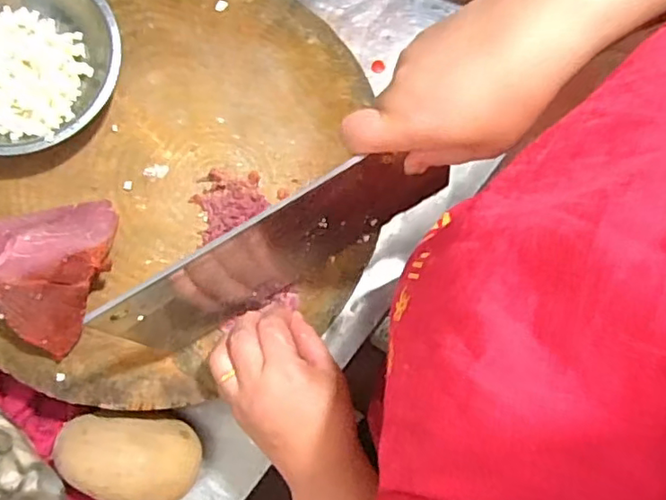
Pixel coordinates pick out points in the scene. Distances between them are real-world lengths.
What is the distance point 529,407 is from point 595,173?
0.092m

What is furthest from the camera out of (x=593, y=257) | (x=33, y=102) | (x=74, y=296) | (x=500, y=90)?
(x=33, y=102)

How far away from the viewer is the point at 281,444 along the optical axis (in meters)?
0.377

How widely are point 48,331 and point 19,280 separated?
4.3cm

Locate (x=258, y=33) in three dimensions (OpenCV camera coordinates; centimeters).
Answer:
(-6.6, -19.0, 50.1)

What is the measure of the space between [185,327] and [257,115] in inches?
7.39

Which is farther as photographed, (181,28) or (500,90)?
(181,28)

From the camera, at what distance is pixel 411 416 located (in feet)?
0.846

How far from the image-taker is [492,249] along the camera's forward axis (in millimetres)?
251

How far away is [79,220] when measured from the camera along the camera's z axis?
1.362ft

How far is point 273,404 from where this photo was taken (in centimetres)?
37.7

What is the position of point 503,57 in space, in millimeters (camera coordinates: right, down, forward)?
(77, -88, 265)

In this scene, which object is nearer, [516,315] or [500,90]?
[516,315]

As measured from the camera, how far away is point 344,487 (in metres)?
0.362

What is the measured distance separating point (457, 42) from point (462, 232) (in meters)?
0.091

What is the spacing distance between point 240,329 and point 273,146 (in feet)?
0.553

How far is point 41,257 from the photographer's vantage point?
392 millimetres

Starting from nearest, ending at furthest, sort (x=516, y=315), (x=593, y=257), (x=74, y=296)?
1. (x=593, y=257)
2. (x=516, y=315)
3. (x=74, y=296)

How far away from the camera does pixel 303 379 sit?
382mm

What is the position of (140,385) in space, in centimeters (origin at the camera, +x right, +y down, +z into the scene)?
(-14.5, 10.2, 43.2)

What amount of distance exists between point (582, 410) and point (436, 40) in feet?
0.603

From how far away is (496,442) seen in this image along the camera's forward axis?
0.209m

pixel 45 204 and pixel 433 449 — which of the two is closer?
pixel 433 449
